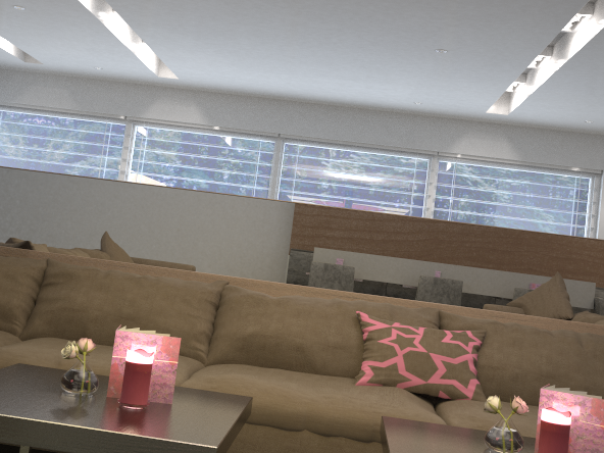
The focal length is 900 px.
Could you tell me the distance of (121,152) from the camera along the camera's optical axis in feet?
33.8

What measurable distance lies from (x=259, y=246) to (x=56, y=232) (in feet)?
2.70

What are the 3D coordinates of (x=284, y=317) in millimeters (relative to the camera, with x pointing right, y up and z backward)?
(-64, -320, -3212)

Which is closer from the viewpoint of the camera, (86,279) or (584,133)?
(86,279)

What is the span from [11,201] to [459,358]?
1.87 metres

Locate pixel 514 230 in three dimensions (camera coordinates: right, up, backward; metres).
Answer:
(0.82, -0.01, -3.52)

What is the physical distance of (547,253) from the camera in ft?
11.5

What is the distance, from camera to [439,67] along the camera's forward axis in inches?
298

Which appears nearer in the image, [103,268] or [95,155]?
[103,268]

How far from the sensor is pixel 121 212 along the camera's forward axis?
360 cm

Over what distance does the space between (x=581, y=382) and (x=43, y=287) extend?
1.94m

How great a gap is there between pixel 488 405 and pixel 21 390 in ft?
3.60

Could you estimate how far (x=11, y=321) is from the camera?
3246 millimetres

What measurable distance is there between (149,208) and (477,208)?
700 centimetres

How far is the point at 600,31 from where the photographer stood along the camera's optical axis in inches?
233

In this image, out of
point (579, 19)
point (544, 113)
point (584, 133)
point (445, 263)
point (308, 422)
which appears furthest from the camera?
point (584, 133)

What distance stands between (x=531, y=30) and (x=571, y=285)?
10.1 feet

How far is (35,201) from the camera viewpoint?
362 centimetres

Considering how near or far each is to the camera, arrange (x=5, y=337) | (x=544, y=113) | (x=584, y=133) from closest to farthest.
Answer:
(x=5, y=337) < (x=544, y=113) < (x=584, y=133)

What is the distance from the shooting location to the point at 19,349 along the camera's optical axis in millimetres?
2843

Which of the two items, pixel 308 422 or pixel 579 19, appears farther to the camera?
pixel 579 19

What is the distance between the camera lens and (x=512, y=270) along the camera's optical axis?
138 inches

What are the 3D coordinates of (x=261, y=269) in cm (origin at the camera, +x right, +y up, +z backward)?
(-16, -17, -356)
